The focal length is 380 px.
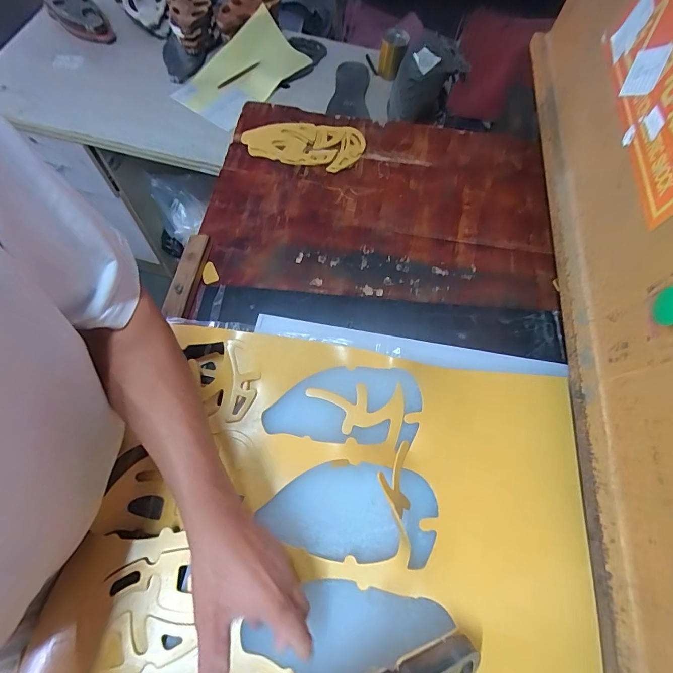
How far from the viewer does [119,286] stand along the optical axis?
13.42 inches

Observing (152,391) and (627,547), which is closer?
(152,391)

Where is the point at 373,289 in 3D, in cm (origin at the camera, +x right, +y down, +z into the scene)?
(6.2, -7.8, 64.0)

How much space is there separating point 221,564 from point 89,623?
0.660ft

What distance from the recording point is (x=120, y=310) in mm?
341

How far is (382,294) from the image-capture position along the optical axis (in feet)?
2.100

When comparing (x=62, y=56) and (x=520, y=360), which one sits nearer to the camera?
(x=520, y=360)

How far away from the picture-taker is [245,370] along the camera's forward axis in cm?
53.7

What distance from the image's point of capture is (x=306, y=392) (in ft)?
1.726

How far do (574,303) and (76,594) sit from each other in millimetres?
705

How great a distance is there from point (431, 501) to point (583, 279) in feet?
1.199

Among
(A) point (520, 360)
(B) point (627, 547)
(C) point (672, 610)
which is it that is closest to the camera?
(C) point (672, 610)

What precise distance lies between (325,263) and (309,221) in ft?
0.318

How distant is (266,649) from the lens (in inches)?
16.24

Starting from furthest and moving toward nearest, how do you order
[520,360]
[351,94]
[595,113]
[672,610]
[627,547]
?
[351,94], [595,113], [520,360], [627,547], [672,610]

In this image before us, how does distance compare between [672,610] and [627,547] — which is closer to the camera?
[672,610]

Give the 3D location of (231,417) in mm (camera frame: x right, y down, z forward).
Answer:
(-137, 106, 501)

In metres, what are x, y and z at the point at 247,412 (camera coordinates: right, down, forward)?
(-0.118, 0.101, 0.506)

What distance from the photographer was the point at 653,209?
17.03 inches

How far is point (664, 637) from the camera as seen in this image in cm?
35.4

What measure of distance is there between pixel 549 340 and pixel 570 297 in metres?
0.083

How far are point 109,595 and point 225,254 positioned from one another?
487mm

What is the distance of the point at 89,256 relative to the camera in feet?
0.990
